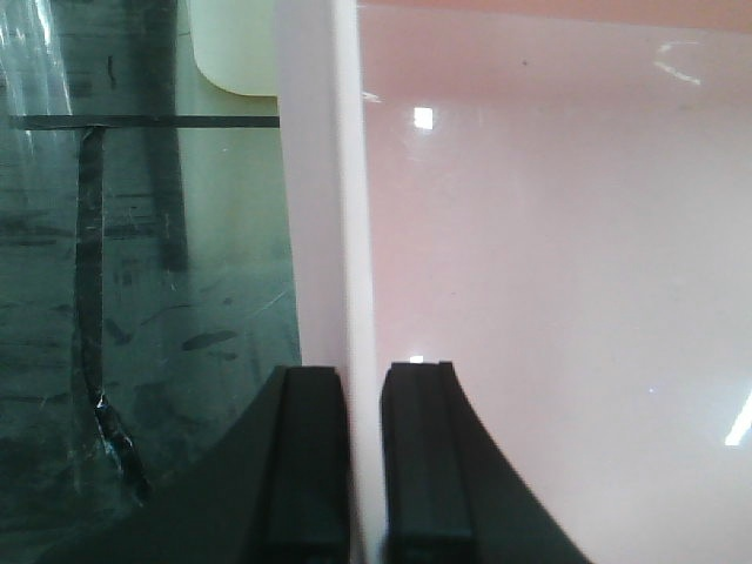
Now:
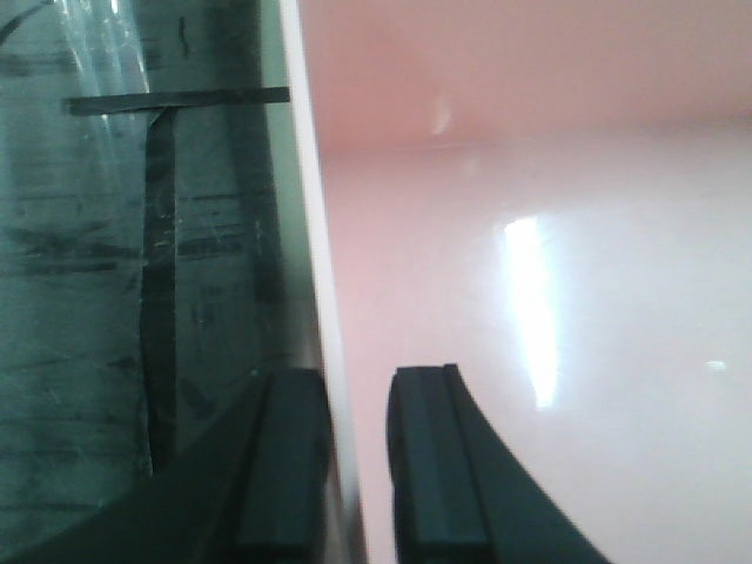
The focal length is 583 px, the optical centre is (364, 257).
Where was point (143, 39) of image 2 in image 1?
[75, 71]
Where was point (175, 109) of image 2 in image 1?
[103, 128]
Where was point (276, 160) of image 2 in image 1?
[184, 170]
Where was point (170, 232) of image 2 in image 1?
[99, 219]
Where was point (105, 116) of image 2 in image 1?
[45, 131]
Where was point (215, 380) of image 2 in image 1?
[132, 320]
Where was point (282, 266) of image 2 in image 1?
[185, 246]
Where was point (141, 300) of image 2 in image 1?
[75, 266]
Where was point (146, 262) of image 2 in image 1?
[79, 240]
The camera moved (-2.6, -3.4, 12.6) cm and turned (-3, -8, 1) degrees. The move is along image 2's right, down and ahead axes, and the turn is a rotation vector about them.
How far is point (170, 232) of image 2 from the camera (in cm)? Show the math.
In image 1: (99, 219)
Lens distortion: small
Without the rotation = (99, 219) rotated by (3, 8, -1) degrees = (190, 195)
Shift in y = 195 − 232 = -37 px
Pixels from centre = 195 − 257 = -62 px
Depth = (focal length × move down − pixels from centre × move ahead) / shift = (583 × (-3.4) − (-62) × 12.6) / (-37) = (-1982.2 − (-781.2)) / (-37) = -1201 / (-37) = 32.5 cm
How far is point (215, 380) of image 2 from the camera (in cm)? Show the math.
In image 1: (132, 320)
Lens distortion: small
Without the rotation = (132, 320) rotated by (3, 8, -1) degrees = (223, 290)
Shift in y = 290 − 380 = -90 px
Pixels from centre = 290 − 257 = 33 px
Depth = (focal length × move down − pixels from centre × move ahead) / shift = (583 × (-3.4) − 33 × 12.6) / (-90) = (-1982.2 − 415.8) / (-90) = -2398 / (-90) = 26.6 cm
